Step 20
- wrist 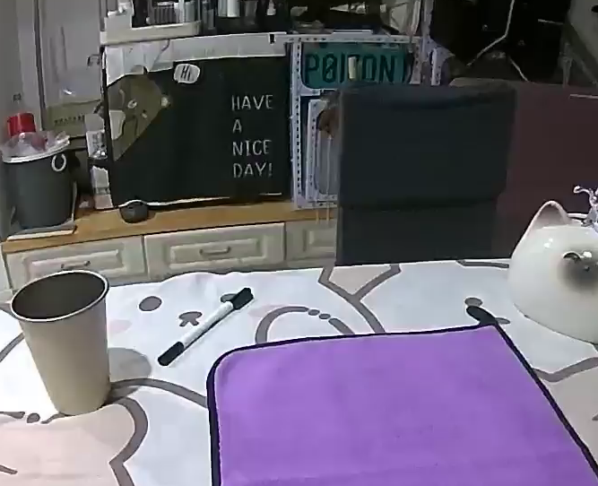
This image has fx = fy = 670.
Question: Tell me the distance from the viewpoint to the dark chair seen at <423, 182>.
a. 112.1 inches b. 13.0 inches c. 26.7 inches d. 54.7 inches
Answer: d

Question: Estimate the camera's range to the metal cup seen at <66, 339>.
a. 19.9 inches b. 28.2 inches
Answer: a

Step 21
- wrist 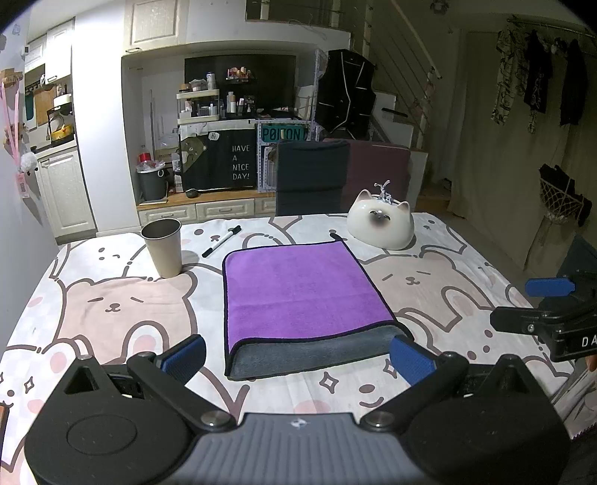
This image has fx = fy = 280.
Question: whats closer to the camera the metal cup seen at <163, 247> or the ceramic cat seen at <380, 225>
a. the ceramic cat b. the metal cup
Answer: b

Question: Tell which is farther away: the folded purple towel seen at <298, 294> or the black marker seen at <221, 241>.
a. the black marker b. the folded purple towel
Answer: a

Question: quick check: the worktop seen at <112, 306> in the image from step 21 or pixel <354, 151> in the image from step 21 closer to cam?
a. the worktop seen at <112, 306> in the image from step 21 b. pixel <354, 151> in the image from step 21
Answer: a

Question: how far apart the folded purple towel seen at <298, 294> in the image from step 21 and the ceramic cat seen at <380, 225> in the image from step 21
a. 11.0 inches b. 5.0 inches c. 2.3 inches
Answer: a

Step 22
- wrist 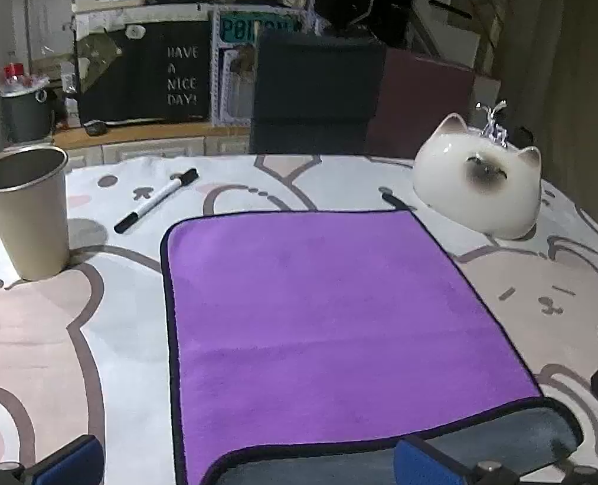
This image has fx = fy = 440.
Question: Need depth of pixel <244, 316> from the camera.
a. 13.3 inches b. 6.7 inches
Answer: a

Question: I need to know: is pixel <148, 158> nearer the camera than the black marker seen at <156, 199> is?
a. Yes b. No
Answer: b

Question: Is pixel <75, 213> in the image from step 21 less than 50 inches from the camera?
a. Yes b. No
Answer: b

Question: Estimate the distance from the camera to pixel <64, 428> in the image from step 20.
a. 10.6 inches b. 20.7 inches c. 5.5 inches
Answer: b

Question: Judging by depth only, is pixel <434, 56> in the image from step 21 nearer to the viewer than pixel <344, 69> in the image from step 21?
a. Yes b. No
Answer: b

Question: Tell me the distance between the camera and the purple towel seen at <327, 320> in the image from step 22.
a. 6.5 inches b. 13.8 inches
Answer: b

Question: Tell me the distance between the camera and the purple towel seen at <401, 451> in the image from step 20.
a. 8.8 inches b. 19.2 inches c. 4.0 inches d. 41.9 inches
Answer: b

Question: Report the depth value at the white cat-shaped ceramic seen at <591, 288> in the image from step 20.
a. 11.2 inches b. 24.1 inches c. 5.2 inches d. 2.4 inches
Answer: b

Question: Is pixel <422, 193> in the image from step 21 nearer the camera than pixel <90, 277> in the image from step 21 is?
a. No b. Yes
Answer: a

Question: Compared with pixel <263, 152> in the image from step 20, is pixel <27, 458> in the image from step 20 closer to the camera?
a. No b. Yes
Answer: b

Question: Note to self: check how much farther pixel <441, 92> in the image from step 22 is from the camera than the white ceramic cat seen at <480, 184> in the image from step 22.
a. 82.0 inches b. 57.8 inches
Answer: b

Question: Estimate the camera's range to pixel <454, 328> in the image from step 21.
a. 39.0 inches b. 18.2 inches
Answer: b

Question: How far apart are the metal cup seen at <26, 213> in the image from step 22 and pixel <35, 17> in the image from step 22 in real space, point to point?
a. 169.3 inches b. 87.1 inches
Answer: b

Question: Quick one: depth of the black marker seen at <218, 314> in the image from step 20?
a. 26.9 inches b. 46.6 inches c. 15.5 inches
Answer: a

